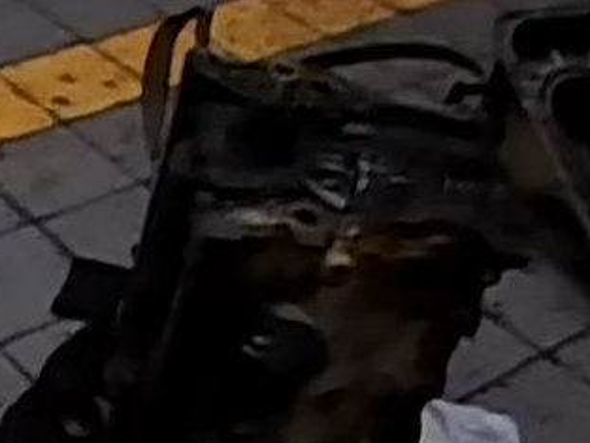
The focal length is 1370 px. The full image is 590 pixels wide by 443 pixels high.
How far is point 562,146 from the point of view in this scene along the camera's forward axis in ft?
5.138

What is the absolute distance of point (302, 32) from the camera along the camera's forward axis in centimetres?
196.0

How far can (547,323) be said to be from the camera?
1.468m

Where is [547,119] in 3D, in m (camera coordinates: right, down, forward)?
(0.267, -0.107, 1.547)

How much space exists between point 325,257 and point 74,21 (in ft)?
3.685

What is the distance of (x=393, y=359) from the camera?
1.071 m

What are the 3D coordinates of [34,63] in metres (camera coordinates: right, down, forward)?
(-0.338, -0.208, 1.785)

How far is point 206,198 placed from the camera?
0.966 m

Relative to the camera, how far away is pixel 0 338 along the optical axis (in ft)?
4.380

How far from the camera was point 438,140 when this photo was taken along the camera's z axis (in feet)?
3.471

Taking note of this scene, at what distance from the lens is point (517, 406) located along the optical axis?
136.1cm

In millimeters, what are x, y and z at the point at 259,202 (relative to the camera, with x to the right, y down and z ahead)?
(-26, -13, 971)

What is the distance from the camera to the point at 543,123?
155.0cm
